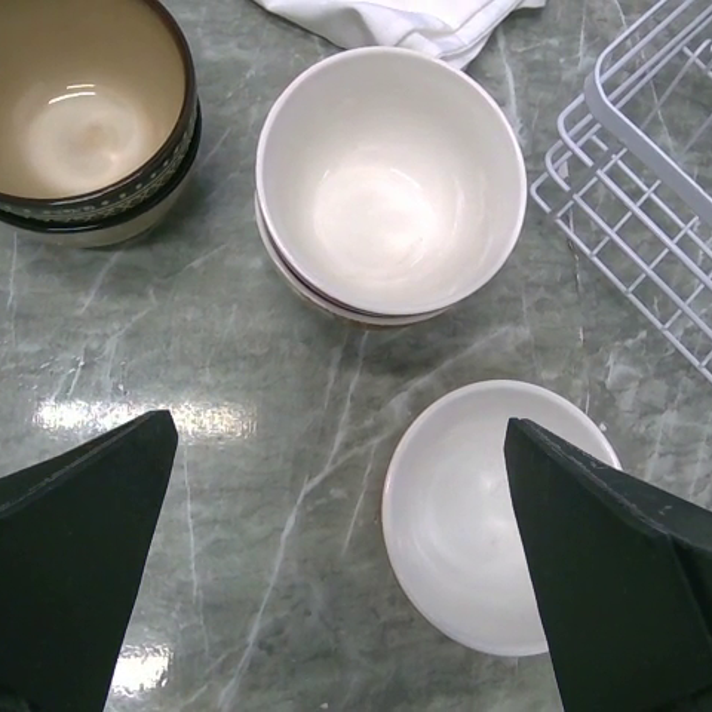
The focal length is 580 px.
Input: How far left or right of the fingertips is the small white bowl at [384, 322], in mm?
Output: 15 right
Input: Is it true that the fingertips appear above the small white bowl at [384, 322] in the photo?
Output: no
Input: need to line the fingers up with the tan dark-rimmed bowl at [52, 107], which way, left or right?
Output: left
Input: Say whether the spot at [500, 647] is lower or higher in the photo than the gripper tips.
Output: lower
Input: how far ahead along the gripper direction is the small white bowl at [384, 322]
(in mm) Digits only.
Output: 97
